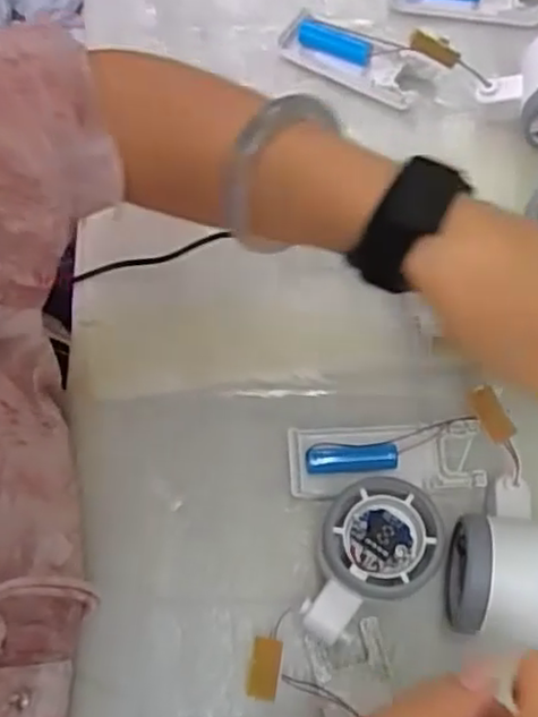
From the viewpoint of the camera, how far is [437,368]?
0.432 meters

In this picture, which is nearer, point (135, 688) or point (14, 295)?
point (14, 295)

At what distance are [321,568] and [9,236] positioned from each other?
0.223m

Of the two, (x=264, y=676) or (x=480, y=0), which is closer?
(x=264, y=676)

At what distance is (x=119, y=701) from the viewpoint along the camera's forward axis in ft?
1.248

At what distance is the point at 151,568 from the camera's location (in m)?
0.399

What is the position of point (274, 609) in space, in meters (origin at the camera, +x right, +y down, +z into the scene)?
(0.003, 0.132, 0.388)

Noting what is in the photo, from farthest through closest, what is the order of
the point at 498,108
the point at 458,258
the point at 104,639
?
the point at 498,108
the point at 104,639
the point at 458,258

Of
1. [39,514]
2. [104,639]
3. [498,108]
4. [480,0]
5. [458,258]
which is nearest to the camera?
[458,258]

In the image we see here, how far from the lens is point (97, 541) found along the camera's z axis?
40.3 cm

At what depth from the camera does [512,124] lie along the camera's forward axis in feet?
1.598

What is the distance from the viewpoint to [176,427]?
0.427 m

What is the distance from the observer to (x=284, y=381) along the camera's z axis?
0.437 meters

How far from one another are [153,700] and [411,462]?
18.6cm

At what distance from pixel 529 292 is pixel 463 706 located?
16.1cm

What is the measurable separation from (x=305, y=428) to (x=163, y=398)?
0.272 ft

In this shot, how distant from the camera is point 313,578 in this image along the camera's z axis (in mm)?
392

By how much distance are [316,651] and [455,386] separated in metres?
0.164

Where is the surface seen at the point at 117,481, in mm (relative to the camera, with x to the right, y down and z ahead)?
(-84, 69, 416)

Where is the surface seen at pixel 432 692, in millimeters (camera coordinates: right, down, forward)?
(60, 124, 272)

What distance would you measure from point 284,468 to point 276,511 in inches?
0.96

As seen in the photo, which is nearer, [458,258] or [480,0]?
[458,258]

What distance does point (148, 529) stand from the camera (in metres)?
0.405
